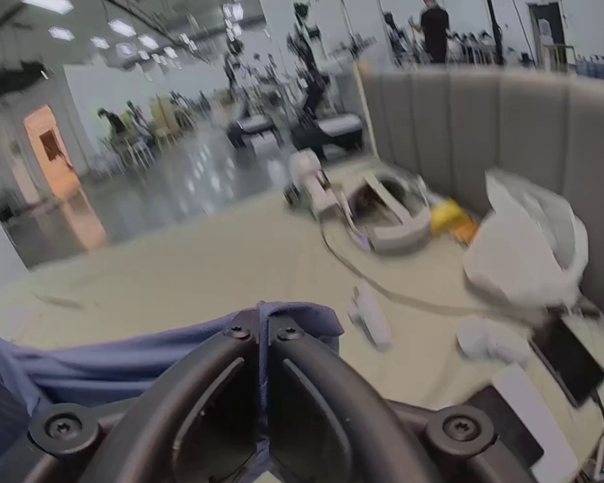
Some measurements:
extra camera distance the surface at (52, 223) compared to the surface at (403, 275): 10 feet
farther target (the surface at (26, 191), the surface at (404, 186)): the surface at (26, 191)
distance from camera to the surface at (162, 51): 18 feet
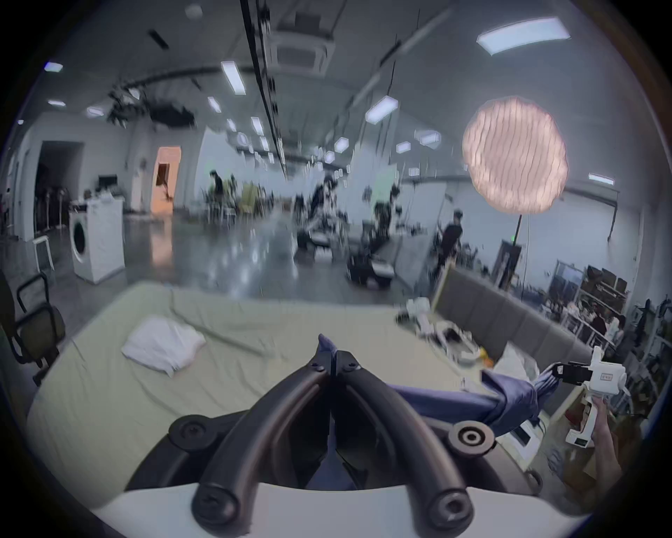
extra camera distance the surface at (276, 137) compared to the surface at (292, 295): 12 feet
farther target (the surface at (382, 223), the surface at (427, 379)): the surface at (382, 223)
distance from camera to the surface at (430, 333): 3 feet
